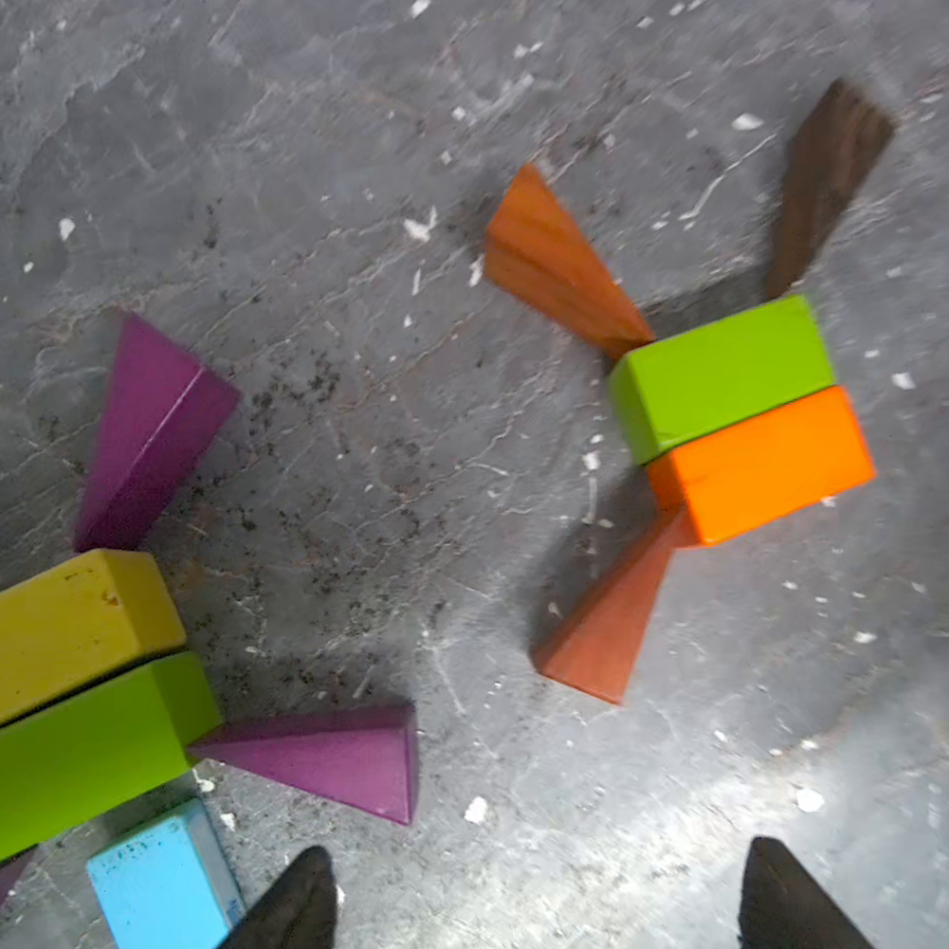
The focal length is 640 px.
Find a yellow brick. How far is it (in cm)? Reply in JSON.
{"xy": [29, 647], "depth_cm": 16.6}
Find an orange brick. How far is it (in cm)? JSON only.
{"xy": [765, 461], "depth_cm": 19.0}
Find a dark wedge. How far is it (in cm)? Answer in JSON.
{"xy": [828, 172], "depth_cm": 20.2}
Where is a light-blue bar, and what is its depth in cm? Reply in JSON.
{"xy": [163, 900], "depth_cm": 17.8}
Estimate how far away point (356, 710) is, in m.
0.199
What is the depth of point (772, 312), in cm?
19.4
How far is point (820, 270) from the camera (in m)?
0.228
